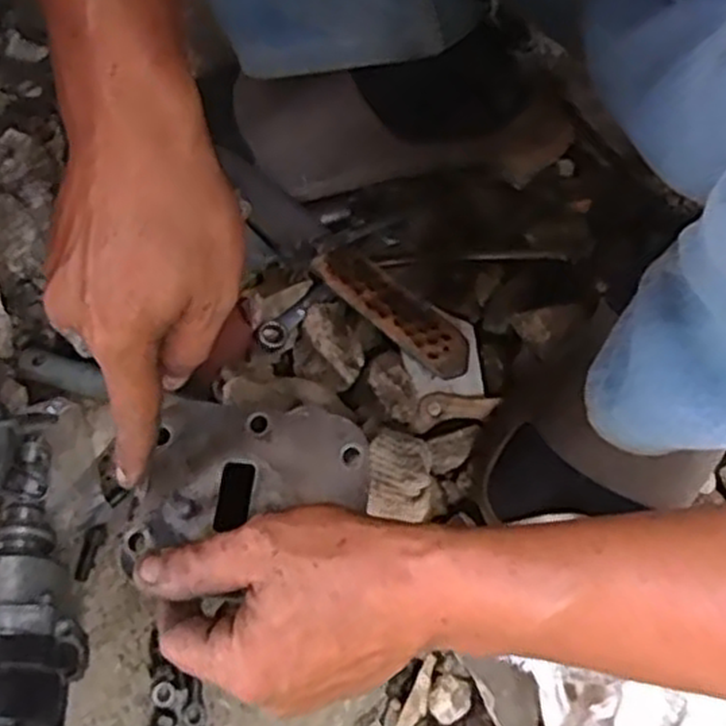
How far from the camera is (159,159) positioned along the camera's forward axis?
0.985 feet

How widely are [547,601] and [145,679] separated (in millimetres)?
287

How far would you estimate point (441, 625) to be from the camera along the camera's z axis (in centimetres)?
33.0

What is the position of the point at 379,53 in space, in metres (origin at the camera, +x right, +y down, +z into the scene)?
(0.010, -0.191, 0.479)

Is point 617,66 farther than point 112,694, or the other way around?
point 112,694

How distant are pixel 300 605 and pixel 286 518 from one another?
0.119ft

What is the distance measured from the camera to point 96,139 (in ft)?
0.982

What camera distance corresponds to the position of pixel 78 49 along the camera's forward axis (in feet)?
0.933

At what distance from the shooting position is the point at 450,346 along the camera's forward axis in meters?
0.536

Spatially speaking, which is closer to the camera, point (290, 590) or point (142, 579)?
point (290, 590)

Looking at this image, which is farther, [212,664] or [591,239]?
[591,239]

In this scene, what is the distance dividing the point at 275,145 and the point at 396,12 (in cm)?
12.2

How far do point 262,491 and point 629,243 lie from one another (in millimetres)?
353

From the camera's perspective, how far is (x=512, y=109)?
0.563m

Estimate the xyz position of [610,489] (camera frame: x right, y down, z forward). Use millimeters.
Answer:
(144, 70, 493)

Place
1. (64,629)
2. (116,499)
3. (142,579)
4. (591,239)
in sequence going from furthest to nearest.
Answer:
(591,239) → (116,499) → (64,629) → (142,579)

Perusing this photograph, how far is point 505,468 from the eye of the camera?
20.27 inches

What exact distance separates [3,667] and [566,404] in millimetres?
348

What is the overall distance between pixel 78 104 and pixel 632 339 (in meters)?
0.292

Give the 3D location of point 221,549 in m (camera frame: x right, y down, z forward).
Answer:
(-0.061, 0.077, 0.356)

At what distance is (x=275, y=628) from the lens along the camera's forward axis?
1.104ft

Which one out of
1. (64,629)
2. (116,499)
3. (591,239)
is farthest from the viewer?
(591,239)

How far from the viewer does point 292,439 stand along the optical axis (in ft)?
1.320
